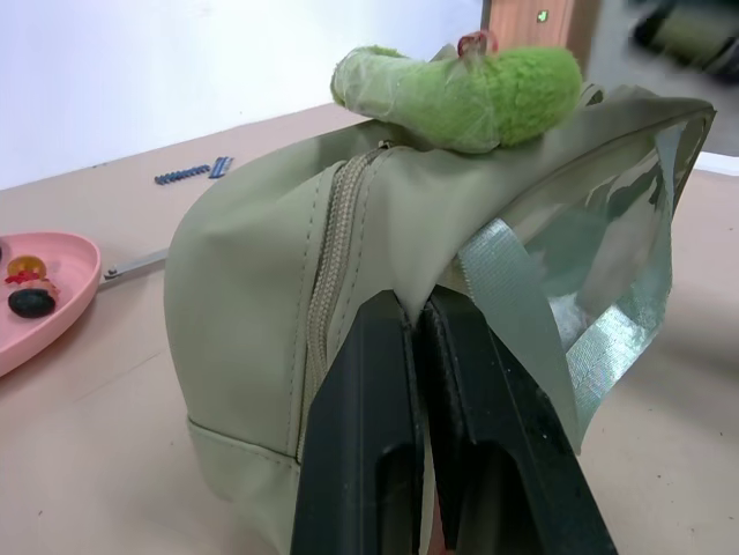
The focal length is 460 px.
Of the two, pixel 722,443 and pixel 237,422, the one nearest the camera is pixel 237,422.
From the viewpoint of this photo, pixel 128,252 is 39 cm away.
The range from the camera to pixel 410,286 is 10 cm.
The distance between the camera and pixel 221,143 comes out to 66 cm.
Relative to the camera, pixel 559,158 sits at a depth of 12 cm.
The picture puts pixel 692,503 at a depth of 20 cm.
